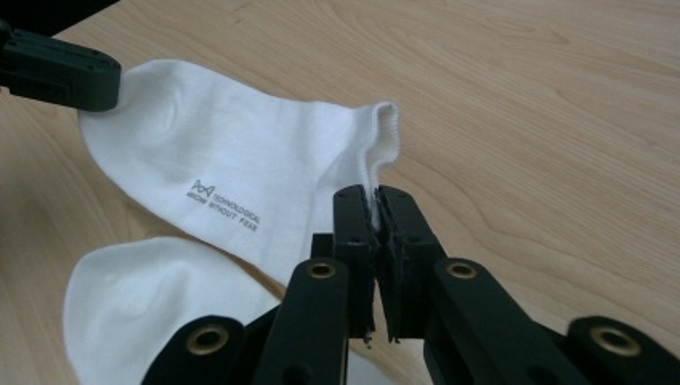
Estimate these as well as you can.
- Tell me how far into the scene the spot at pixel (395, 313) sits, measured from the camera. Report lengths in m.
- around 0.077 meters
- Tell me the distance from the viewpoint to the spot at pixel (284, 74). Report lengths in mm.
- around 266 millimeters
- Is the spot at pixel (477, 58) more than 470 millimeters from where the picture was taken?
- no
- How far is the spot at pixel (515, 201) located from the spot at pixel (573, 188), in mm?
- around 30 millimeters
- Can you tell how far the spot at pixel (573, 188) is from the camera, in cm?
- around 17.6 centimeters
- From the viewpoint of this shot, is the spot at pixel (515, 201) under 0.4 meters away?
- yes
